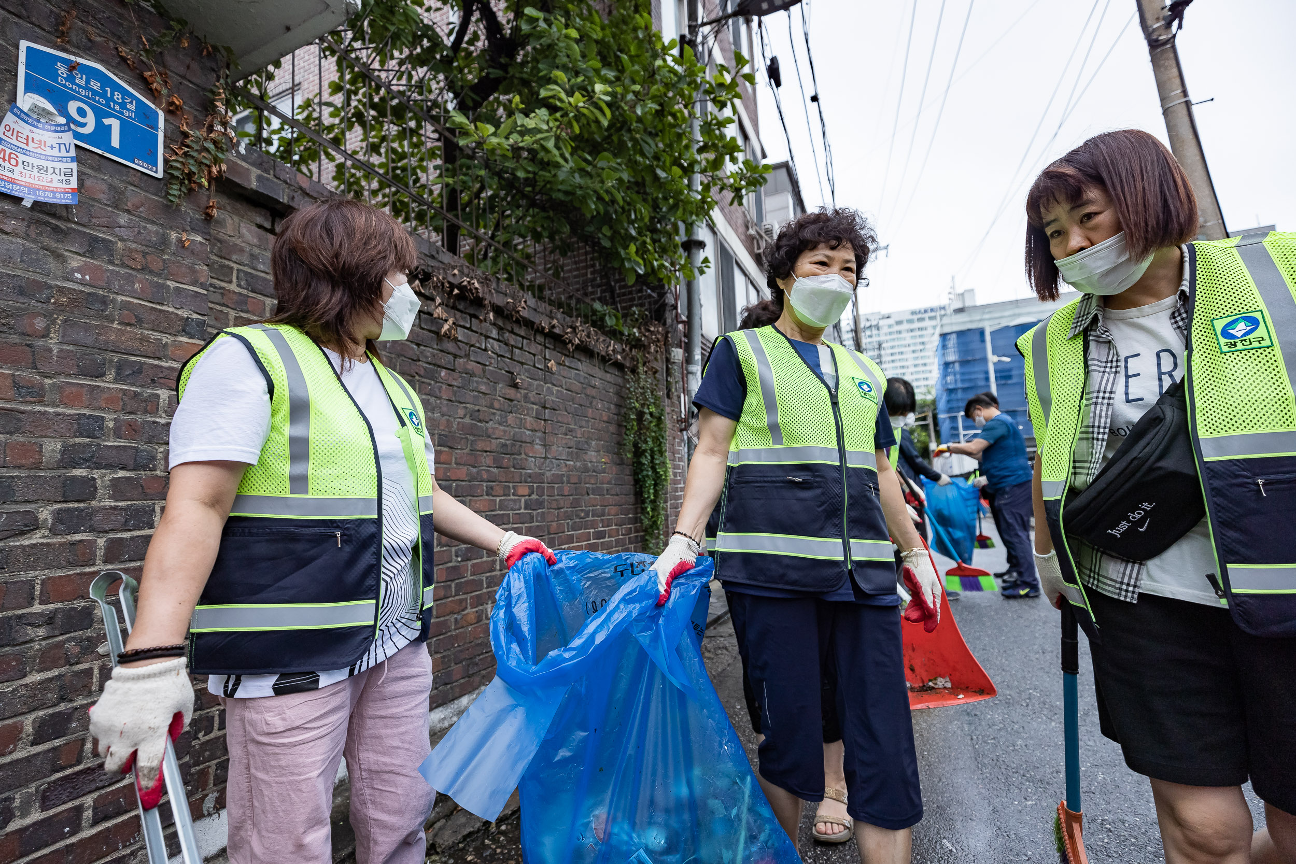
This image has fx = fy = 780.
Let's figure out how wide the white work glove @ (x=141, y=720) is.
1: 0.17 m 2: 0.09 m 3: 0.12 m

3

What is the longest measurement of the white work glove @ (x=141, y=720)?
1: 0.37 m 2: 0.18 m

2

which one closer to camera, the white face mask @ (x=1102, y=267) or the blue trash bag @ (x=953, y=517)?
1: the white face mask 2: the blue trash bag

1

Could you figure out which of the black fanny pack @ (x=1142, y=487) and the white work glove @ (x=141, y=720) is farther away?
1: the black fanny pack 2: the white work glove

1

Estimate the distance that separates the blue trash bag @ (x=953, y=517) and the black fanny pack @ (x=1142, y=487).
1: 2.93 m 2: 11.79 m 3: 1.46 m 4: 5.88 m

1

